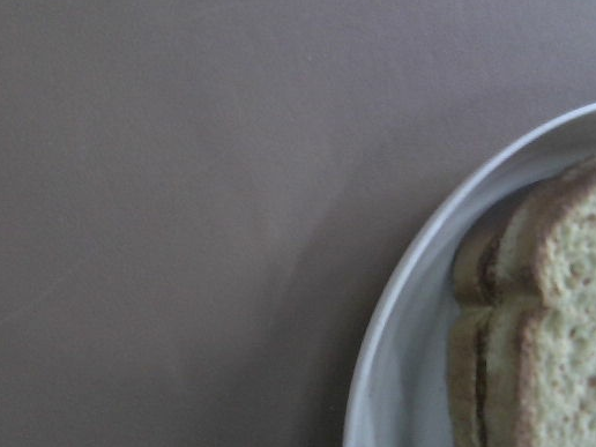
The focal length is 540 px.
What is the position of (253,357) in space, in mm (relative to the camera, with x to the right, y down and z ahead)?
(-12, 37, 149)

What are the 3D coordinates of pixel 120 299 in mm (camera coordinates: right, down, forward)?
(-45, 19, 139)

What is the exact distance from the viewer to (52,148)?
132 millimetres

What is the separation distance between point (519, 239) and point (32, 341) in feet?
0.391

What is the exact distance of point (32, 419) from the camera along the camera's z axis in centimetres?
13.6

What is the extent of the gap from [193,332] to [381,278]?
0.055m

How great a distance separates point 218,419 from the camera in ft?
0.483

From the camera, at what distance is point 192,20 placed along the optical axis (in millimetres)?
138

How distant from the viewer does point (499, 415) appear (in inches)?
5.01

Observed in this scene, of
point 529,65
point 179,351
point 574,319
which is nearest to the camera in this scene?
point 574,319

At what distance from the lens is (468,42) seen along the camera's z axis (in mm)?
159

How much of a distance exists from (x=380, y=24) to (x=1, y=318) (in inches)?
4.89

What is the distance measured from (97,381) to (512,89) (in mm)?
145

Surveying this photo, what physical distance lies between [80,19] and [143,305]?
72mm

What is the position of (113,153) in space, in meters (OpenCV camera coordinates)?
(-0.045, -0.017, 0.136)

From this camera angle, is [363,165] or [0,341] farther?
[363,165]

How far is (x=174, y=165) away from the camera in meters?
0.140

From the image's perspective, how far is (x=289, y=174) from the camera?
0.484 ft

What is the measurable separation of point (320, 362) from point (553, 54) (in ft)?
0.394

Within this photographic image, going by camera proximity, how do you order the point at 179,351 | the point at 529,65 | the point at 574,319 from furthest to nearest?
the point at 529,65 → the point at 179,351 → the point at 574,319

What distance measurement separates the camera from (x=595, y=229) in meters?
0.118

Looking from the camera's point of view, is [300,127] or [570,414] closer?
[570,414]
